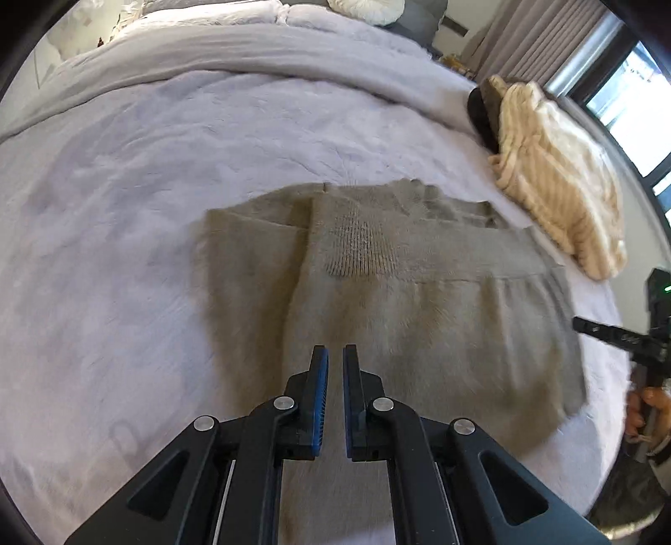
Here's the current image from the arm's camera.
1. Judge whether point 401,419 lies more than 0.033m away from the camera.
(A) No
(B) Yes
(B) Yes
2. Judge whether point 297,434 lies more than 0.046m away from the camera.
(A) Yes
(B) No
(A) Yes
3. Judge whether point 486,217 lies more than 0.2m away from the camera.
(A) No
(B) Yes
(B) Yes
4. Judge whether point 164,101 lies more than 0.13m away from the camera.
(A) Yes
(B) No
(A) Yes
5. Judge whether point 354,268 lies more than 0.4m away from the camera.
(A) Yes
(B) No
(B) No
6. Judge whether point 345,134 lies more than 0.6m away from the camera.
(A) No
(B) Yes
(A) No
